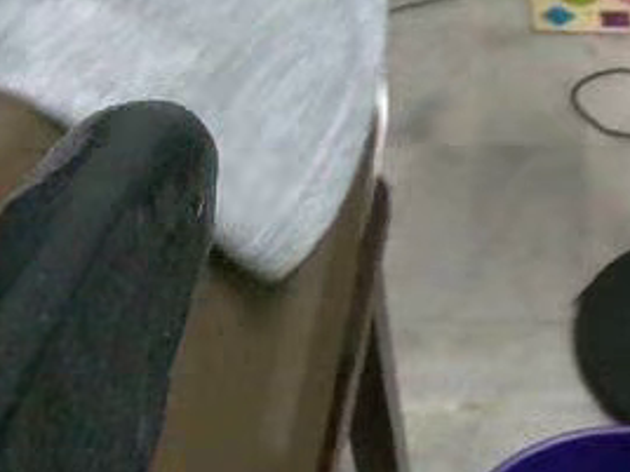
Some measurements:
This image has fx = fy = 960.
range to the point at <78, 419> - 7 centimetres
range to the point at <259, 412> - 35 centimetres
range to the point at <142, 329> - 9 centimetres
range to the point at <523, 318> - 106 centimetres
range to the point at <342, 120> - 34 centimetres
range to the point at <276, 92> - 32 centimetres
